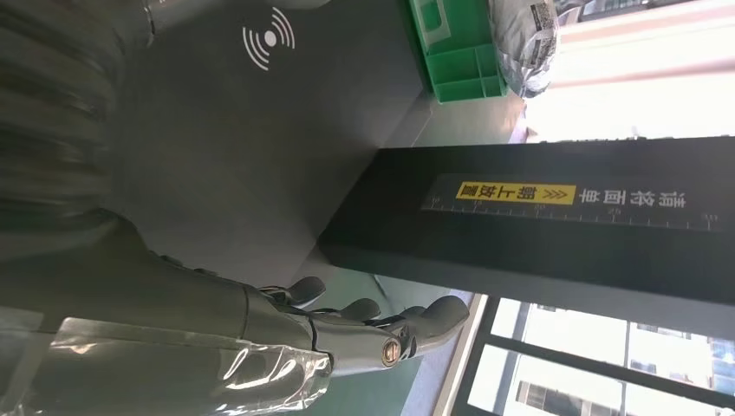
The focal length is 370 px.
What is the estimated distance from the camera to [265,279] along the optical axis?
282 millimetres

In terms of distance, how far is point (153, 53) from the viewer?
20.5 centimetres
